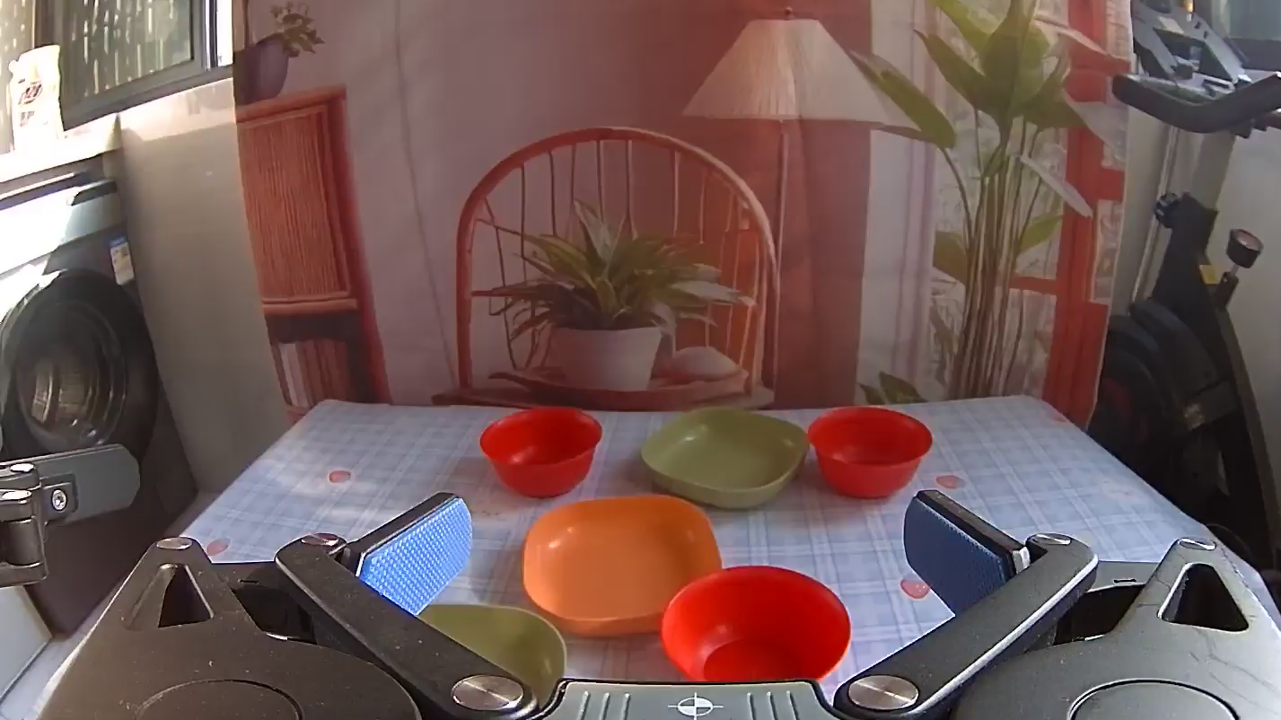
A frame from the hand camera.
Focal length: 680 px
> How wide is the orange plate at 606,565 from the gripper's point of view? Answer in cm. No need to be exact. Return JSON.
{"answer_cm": 15}
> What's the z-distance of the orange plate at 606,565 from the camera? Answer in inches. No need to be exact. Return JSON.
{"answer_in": 21}
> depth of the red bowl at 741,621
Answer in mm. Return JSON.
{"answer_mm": 442}
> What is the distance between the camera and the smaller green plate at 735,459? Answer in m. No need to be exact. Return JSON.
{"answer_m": 0.68}
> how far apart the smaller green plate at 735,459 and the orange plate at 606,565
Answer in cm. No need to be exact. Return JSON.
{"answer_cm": 21}
